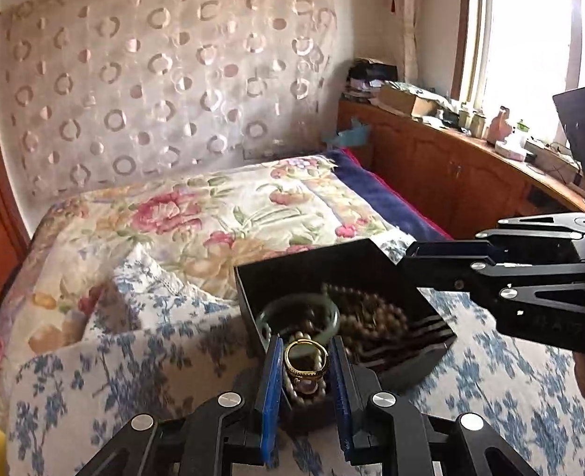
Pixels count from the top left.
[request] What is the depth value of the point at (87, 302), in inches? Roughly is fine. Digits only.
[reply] 23
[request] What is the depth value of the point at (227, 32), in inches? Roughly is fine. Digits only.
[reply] 58
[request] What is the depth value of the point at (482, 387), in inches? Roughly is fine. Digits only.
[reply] 7
